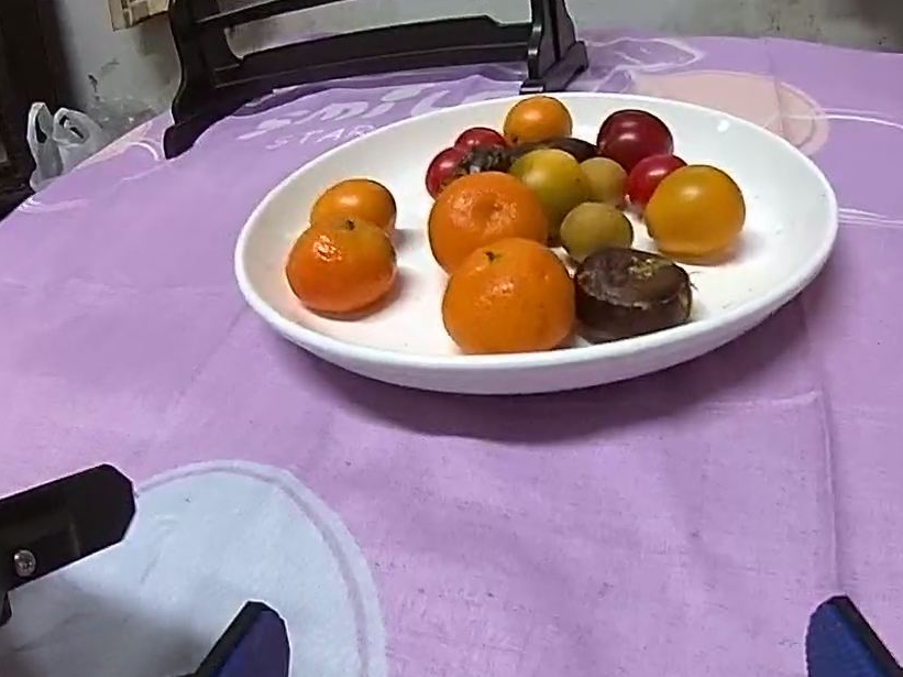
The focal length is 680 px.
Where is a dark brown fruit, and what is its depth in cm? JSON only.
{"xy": [625, 295], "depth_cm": 21.9}
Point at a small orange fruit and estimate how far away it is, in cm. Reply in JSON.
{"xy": [508, 295], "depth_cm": 20.8}
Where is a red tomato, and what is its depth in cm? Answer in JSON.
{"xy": [656, 166], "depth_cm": 28.2}
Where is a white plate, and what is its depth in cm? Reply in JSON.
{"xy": [716, 135], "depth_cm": 32.5}
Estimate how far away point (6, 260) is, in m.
0.373
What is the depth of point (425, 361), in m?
0.187
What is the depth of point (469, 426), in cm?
21.8
